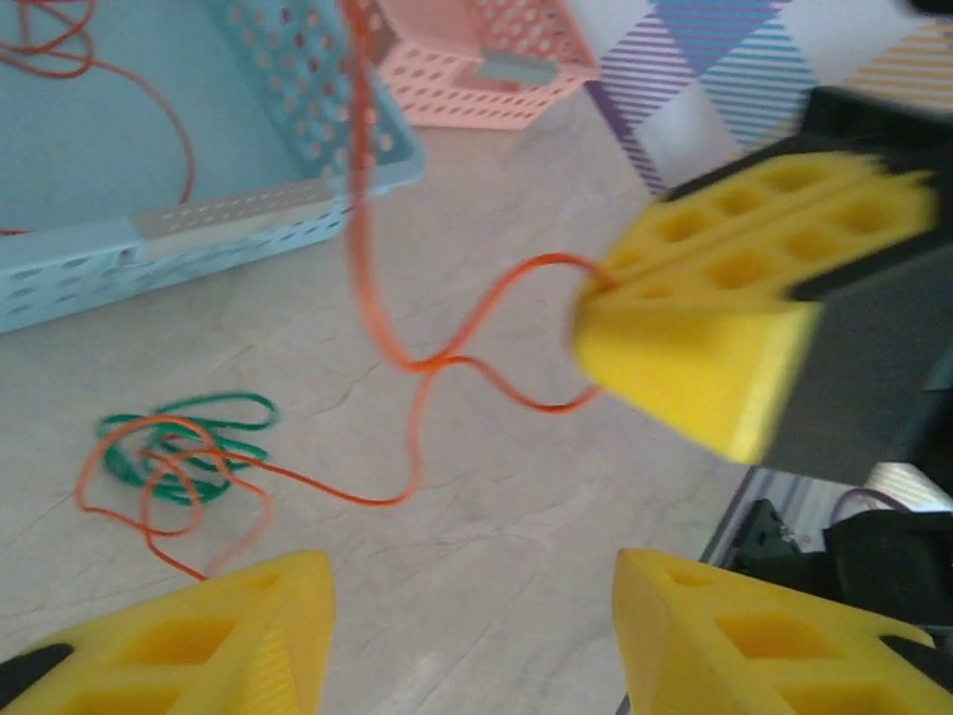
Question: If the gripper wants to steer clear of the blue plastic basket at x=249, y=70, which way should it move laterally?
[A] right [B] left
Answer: [A]

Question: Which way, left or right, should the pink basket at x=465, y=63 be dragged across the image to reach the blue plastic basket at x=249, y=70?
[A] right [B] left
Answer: [B]

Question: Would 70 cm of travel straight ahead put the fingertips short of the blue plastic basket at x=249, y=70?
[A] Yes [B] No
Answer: [B]

